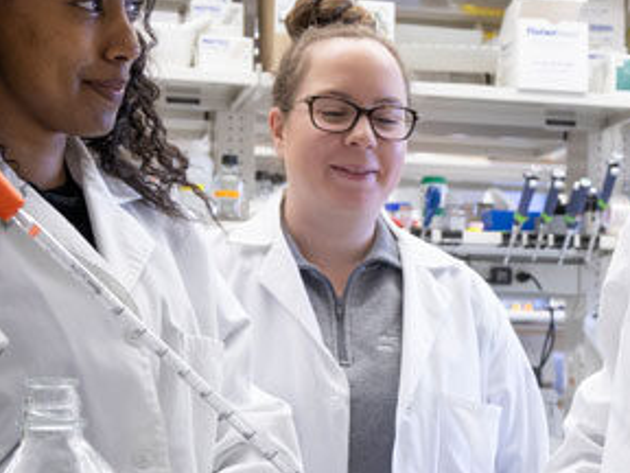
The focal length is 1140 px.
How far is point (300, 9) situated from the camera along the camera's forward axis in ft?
8.53

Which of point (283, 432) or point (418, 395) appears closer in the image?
point (283, 432)

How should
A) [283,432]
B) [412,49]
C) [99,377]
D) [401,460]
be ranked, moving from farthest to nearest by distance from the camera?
[412,49], [401,460], [283,432], [99,377]

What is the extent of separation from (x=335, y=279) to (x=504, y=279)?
132 centimetres

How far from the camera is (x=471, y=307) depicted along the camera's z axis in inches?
89.6

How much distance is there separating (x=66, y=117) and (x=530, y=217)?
83.8 inches

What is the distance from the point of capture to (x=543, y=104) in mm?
3205

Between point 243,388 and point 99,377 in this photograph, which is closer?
point 99,377

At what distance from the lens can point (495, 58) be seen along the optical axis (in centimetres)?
332

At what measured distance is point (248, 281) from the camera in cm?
225

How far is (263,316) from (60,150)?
2.72ft

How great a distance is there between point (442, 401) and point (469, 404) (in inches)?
2.7

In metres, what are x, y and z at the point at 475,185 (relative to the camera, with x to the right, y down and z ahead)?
(0.83, -0.27, 5.86)

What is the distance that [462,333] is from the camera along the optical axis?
223 centimetres

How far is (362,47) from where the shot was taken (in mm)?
2241

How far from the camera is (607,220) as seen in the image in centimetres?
327

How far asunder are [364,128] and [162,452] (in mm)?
1050

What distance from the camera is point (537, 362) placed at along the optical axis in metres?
3.52

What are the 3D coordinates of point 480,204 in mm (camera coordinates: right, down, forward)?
(509, -98, 3501)

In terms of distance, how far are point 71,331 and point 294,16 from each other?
4.99 feet

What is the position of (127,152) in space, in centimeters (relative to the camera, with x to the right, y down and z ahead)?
(-26, -12, 162)

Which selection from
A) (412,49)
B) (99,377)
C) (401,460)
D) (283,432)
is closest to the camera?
(99,377)

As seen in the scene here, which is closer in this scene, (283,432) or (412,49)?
(283,432)
